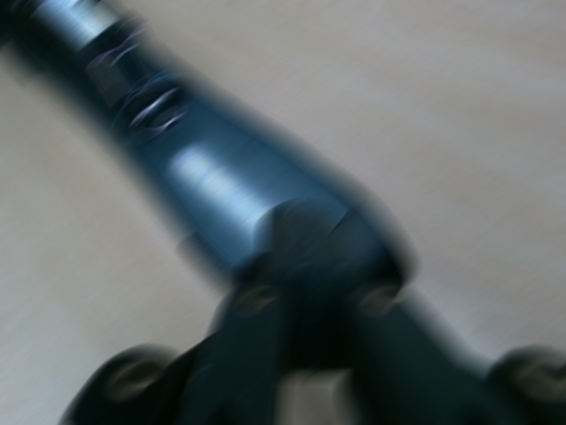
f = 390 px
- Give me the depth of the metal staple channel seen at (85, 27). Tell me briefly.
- The metal staple channel seen at (85, 27) sits about 132mm away.
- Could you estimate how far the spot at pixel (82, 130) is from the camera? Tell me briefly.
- Looks like 167mm.
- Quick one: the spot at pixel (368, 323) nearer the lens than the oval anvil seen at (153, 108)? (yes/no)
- Yes.
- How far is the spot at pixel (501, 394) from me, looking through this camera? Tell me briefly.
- Roughly 57mm.
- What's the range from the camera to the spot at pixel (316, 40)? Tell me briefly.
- Its depth is about 175mm.
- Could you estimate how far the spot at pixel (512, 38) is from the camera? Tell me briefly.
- Approximately 163mm.
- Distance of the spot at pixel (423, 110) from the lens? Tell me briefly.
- Somewhere near 152mm.
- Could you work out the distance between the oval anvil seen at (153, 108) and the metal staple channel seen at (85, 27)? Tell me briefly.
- Somewhere around 35mm.
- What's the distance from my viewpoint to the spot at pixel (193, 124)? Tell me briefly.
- I'd say 142mm.
